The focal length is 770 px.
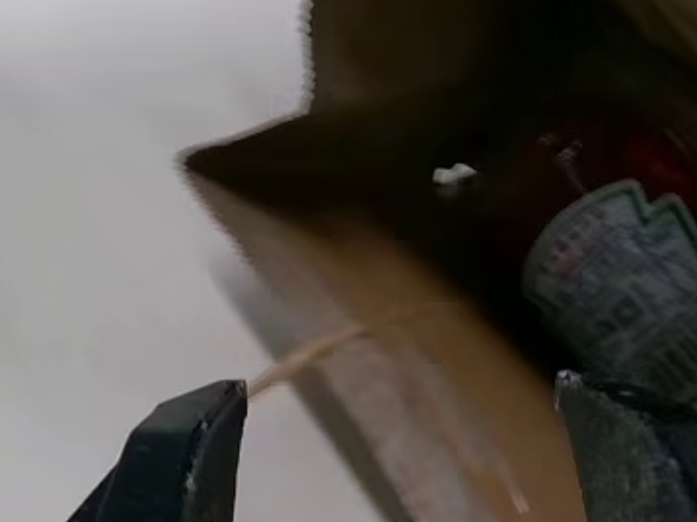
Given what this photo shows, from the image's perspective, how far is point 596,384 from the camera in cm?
9.2

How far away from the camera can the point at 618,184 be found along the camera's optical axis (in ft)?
0.668

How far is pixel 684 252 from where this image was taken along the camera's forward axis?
194mm

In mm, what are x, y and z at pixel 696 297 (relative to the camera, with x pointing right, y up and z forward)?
(87, -9, 194)

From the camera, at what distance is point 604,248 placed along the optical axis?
206 millimetres

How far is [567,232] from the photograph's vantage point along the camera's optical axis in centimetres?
21.2

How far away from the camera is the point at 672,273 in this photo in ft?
0.645

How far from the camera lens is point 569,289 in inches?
8.43

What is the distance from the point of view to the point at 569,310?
21.5 centimetres

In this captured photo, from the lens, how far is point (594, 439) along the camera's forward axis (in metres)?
0.089
